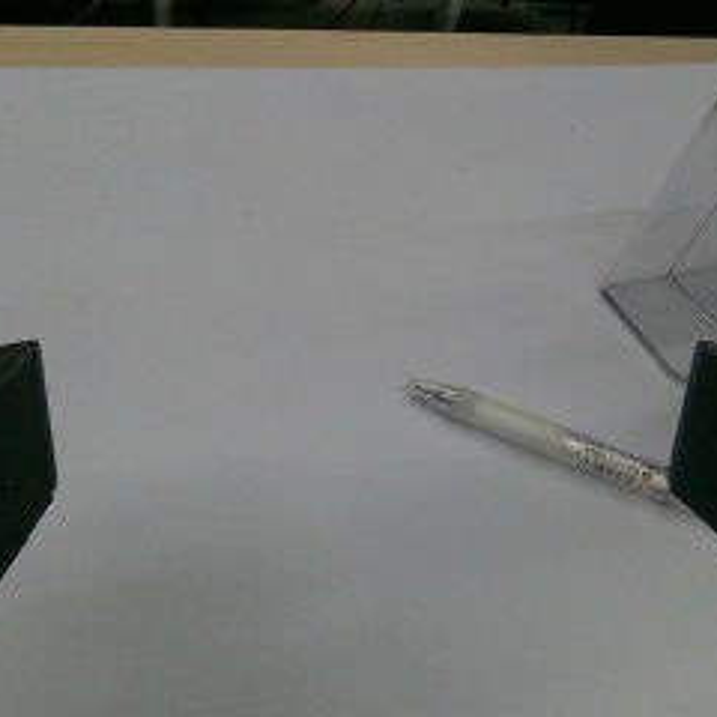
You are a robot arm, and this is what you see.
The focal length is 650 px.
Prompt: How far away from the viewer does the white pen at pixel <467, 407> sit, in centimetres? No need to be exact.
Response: Around 22 cm

